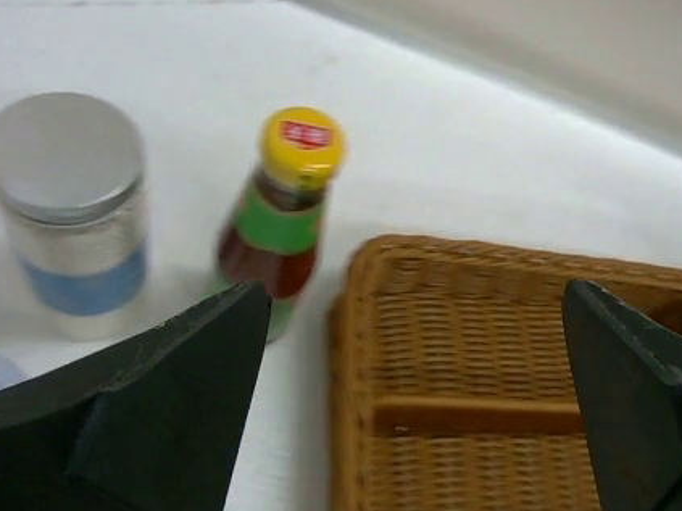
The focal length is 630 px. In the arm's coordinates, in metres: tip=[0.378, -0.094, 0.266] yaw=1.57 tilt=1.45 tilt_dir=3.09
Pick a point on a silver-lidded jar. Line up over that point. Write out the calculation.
Silver-lidded jar: at (66, 208)
Where the gripper would land: (255, 481)
Gap right in the picture ≈ -0.102 m
Gap up in the picture ≈ 0.068 m
Picture right, in the arm's axes = (cos(yaw), sin(yaw)) = (cos(1.57), sin(1.57)) = (0.001, 1.000)
Picture up, in the arm's axes = (-sin(yaw), cos(yaw)) = (-1.000, 0.001)
Move = gap right × picture right + gap up × picture up = -0.102 × (0.001, 1.000) + 0.068 × (-1.000, 0.001) = (-0.068, -0.102) m
Target = tip + move = (0.378, -0.094) + (-0.068, -0.102) = (0.310, -0.196) m
Length of the move = √((-0.068)² + (-0.102)²) = 0.123 m
Lined up before moving (within 0.02 m)? 0.123 ≥ 0.02, so no
